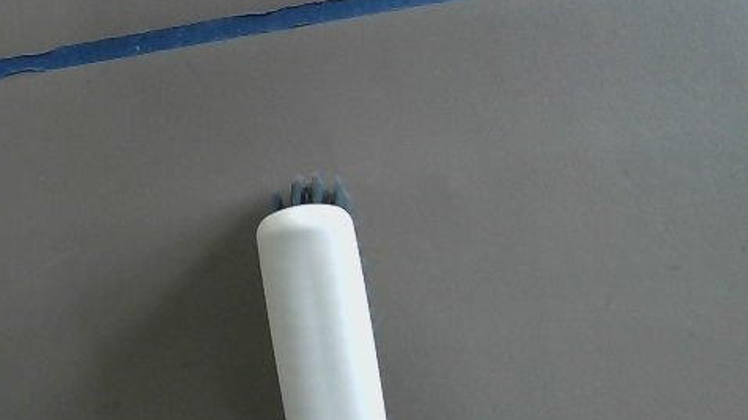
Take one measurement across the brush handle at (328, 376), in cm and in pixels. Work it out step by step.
Actual size: about 3.9 cm
Opposite edges: (281, 384), (377, 368)
Size in the image = sqrt((377 - 281)^2 + (384 - 368)^2) = 97 px
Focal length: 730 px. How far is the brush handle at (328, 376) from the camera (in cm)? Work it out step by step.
Depth = focal length * actual size / size in the image = 730 * 3.9 / 97 = 29.4 cm
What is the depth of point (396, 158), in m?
0.334
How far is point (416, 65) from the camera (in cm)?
32.9
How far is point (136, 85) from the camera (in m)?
0.343
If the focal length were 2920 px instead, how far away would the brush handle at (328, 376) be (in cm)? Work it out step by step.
Depth = focal length * actual size / size in the image = 2920 * 3.9 / 97 = 117.4 cm
